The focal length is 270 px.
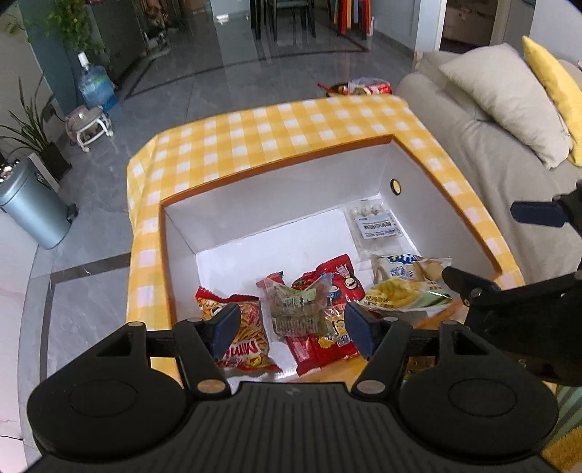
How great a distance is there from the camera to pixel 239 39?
2211 millimetres

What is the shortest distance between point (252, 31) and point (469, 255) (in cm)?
321.0

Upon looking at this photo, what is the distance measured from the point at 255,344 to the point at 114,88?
2.414 metres

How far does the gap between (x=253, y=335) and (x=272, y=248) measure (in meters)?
0.132

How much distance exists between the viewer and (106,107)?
1.580 m

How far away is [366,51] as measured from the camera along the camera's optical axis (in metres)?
1.841

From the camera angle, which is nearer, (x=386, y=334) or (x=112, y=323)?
(x=386, y=334)

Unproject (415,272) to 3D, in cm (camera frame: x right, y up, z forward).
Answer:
(13.2, -3.1, 27.0)

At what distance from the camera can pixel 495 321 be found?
9.9 centimetres

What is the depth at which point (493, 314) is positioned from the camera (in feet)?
0.335

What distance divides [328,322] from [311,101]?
0.496m

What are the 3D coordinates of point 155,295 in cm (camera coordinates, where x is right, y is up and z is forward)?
(-18.7, -7.0, 33.3)

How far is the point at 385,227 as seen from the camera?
1.114 feet

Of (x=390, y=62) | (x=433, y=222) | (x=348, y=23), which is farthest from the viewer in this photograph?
(x=348, y=23)

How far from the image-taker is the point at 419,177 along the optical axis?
293 millimetres

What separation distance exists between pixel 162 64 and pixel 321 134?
8.592 feet

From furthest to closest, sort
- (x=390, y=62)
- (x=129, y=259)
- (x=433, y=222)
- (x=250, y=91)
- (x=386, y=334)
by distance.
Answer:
(x=390, y=62) → (x=250, y=91) → (x=129, y=259) → (x=433, y=222) → (x=386, y=334)

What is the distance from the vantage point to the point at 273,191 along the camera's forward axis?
1.057ft

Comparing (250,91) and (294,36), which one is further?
(294,36)

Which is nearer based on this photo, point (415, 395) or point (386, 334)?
point (415, 395)

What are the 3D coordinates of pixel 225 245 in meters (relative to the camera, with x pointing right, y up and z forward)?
(-0.093, -0.002, 0.369)

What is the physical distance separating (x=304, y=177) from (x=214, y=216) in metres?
0.119

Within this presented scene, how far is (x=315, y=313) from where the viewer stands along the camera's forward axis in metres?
0.260
